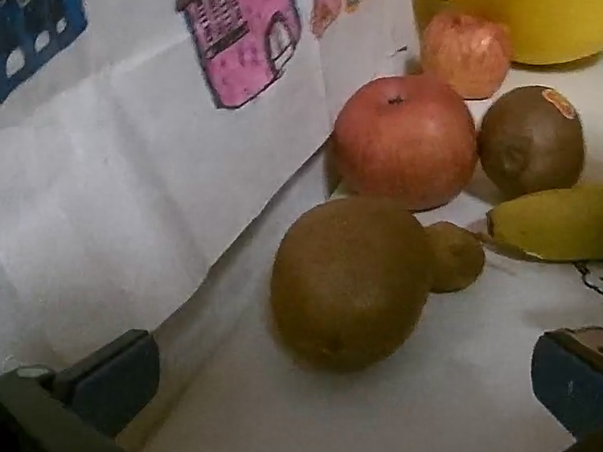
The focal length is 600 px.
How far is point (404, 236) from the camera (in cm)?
20.3
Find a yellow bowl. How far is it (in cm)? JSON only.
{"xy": [561, 10], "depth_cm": 38.3}
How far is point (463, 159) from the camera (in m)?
0.267
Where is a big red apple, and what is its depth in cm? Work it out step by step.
Position in the image: (404, 144)
Endpoints: (333, 142), (475, 142)
Span in the image = 475 − 333 = 142 px
Real span ≈ 6.6 cm
Distance from the camera = focal length × real span ÷ span in the image = 600 × 6.6 ÷ 142 = 27.9 cm
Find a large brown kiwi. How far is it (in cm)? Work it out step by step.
Position in the image: (350, 278)
Endpoints: (334, 370), (366, 197)
Span in the image = √((366 − 334)² + (370 − 197)²) = 176 px
Real span ≈ 6.0 cm
Distance from the camera = focal length × real span ÷ span in the image = 600 × 6.0 ÷ 176 = 20.5 cm
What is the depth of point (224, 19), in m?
0.203
